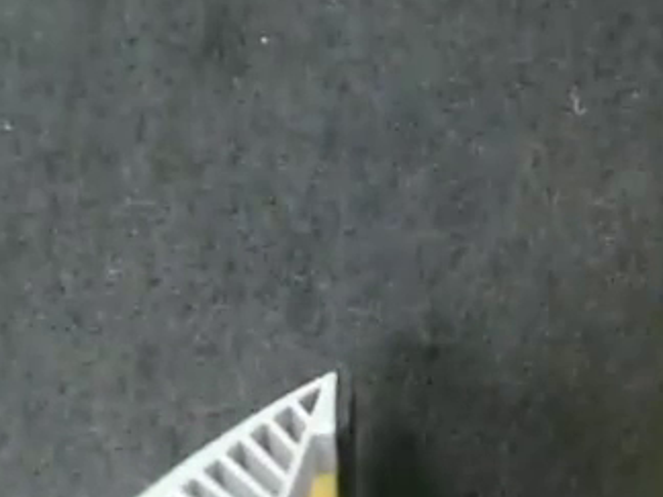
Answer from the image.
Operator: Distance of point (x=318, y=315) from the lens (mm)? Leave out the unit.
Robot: 134
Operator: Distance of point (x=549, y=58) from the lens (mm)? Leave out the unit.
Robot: 134
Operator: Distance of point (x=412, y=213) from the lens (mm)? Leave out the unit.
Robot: 134
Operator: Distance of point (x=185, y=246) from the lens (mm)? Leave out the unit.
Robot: 137
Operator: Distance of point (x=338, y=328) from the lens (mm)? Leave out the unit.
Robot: 134
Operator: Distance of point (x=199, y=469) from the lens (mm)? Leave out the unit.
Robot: 102
